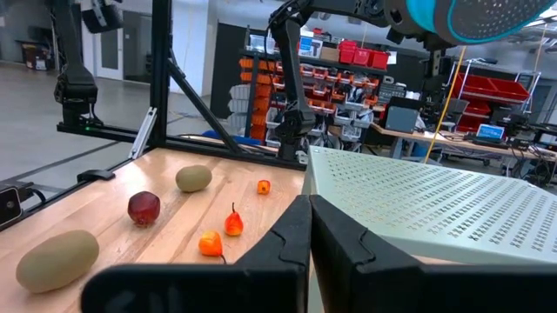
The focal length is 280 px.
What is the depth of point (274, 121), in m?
2.567
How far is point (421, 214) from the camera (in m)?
0.241
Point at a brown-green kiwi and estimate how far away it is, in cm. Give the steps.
Location: (61, 259)
Endpoints: (45, 240), (70, 282)
Span in pixels = √((70 − 45)² + (282 − 240)²) = 49 px
Physical span ≈ 5.1 cm
Depth = focal length × physical span ÷ span in pixels = 280 × 5.1 ÷ 49 = 29.1 cm
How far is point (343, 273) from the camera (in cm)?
6.4
